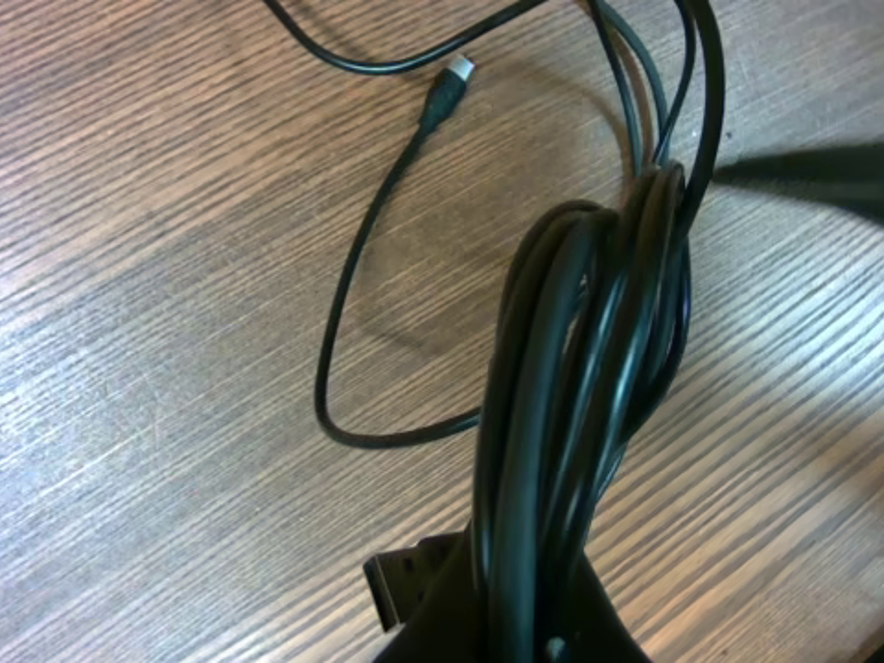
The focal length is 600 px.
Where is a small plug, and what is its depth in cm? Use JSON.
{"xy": [446, 91], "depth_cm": 20.6}
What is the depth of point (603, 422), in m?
0.07
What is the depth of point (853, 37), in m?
0.26
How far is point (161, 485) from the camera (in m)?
0.20
